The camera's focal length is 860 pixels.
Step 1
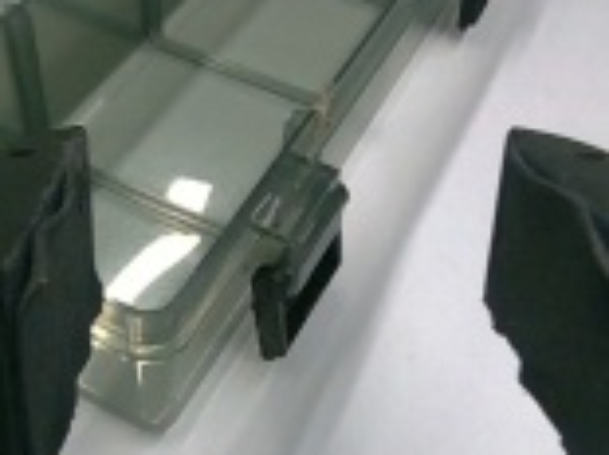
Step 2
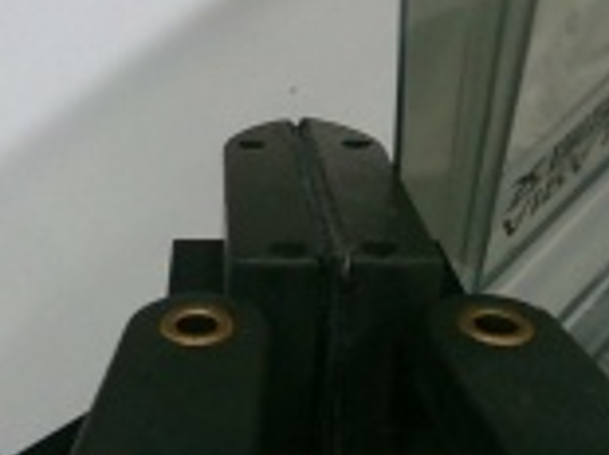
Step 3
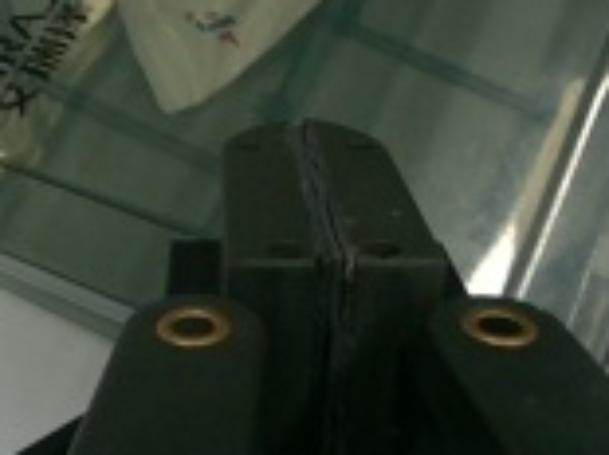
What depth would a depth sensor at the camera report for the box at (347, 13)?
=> ~215 millimetres
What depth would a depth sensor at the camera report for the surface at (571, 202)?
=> ~207 millimetres
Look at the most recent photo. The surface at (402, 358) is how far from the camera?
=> ~88 millimetres
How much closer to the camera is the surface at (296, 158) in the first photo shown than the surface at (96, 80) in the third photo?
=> 57 millimetres
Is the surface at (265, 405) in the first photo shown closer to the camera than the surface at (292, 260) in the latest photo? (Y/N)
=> N
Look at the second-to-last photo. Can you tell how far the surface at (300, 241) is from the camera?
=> ~92 millimetres
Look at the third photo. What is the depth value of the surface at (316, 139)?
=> ~120 millimetres
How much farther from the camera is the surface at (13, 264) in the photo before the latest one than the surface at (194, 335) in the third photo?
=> 99 millimetres
